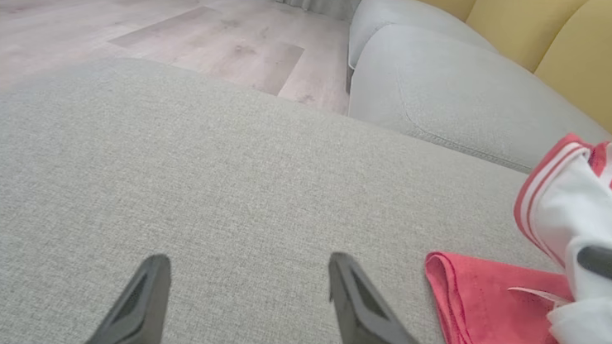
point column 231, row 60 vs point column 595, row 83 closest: Point column 595, row 83
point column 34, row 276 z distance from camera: 7 inches
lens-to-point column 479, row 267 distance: 11 inches
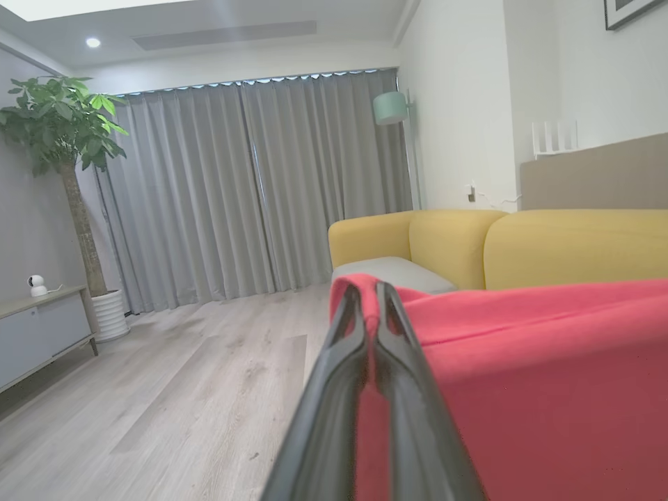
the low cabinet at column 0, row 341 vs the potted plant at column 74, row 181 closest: The low cabinet
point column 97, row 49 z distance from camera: 121 inches
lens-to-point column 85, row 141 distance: 103 inches
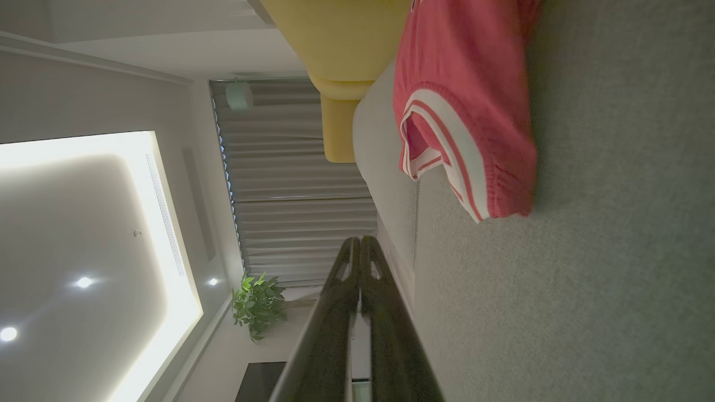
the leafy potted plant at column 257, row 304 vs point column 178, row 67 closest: Point column 178, row 67
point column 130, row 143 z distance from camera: 101 inches
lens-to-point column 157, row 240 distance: 117 inches
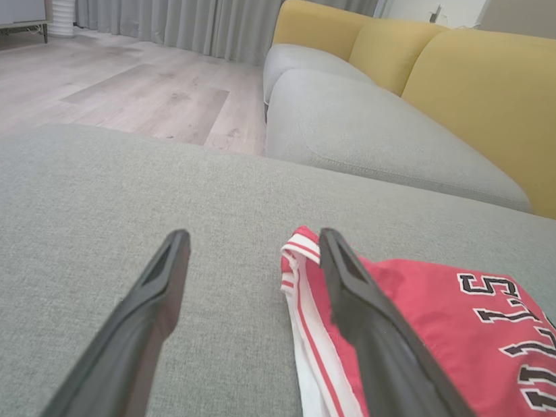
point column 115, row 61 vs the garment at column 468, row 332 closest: The garment at column 468, row 332
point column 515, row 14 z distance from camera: 57 inches
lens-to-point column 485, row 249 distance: 15 inches
